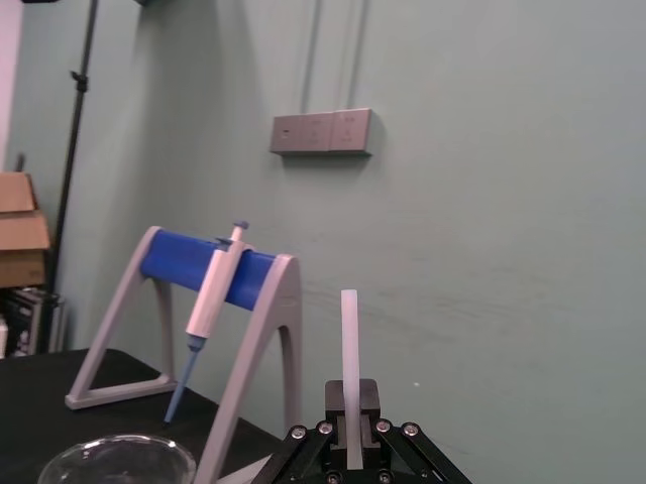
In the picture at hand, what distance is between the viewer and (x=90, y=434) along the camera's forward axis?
0.505 meters

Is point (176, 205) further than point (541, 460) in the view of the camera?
Yes

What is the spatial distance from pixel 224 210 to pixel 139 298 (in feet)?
1.562

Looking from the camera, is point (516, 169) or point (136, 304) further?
point (136, 304)

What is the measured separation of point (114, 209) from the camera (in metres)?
1.428

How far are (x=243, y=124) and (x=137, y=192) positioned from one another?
530 millimetres

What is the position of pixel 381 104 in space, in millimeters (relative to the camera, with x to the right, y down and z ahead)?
(111, -296, 813)

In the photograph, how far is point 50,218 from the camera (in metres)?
1.761

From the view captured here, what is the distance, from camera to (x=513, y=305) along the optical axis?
64.6cm

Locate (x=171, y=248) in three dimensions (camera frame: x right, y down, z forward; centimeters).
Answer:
(-22.7, 0.0, 57.7)

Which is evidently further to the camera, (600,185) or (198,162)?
(198,162)

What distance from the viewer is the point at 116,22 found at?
4.954 feet

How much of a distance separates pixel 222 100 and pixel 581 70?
33.97 inches

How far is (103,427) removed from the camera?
0.526 meters

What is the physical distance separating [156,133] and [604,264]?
126.8 centimetres

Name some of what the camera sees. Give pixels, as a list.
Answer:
- stirring rod [349, 332]

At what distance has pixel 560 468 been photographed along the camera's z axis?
592mm

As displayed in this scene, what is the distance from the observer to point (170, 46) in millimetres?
1284
